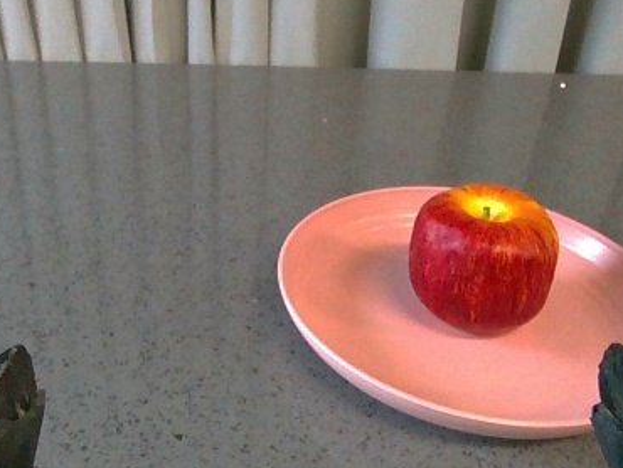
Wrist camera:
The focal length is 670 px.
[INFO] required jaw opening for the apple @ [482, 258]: 6.7 cm
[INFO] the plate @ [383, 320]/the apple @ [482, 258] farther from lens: the plate
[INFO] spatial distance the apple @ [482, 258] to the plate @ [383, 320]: 6.9 cm
